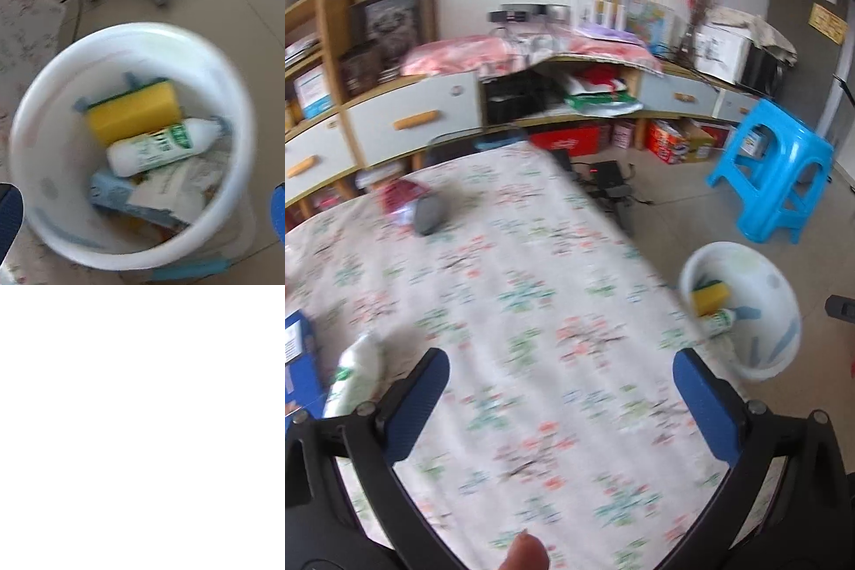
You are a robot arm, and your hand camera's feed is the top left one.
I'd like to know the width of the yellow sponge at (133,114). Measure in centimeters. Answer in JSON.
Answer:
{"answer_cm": 4.4}
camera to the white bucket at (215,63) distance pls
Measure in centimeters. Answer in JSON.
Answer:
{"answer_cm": 22.6}
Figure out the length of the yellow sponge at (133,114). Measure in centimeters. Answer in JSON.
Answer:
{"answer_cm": 9.0}
